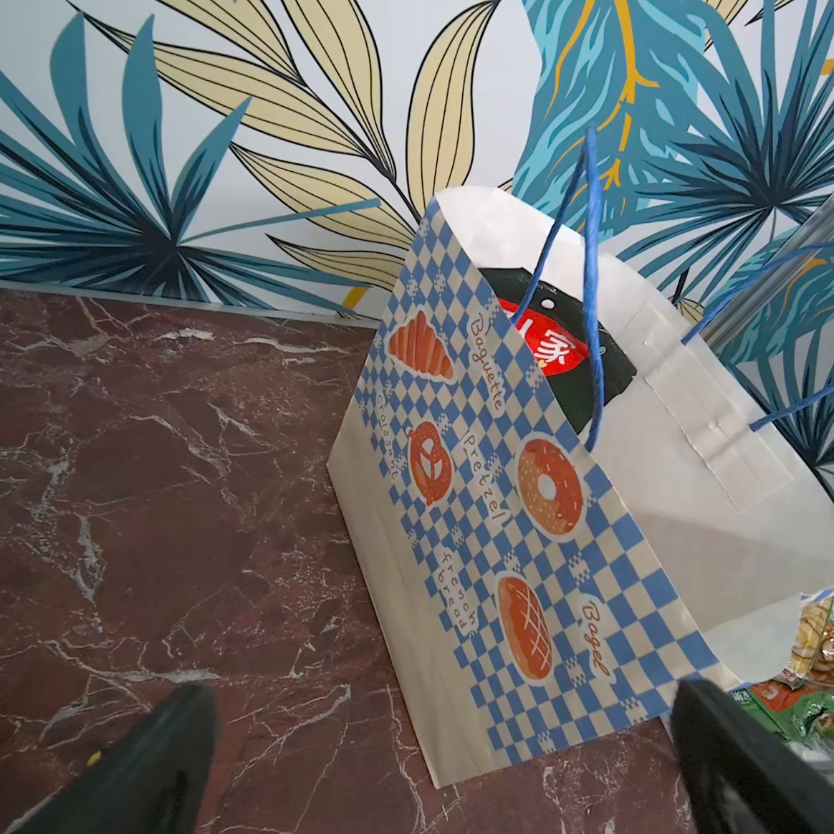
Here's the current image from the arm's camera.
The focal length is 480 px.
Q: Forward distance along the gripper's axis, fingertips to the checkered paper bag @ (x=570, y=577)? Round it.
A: Approx. 11 cm
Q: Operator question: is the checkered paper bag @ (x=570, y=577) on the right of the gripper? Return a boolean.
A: True
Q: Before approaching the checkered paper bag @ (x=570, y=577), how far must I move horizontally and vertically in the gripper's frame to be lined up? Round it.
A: Right 6 cm, down 7 cm
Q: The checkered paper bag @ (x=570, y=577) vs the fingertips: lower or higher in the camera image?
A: Higher
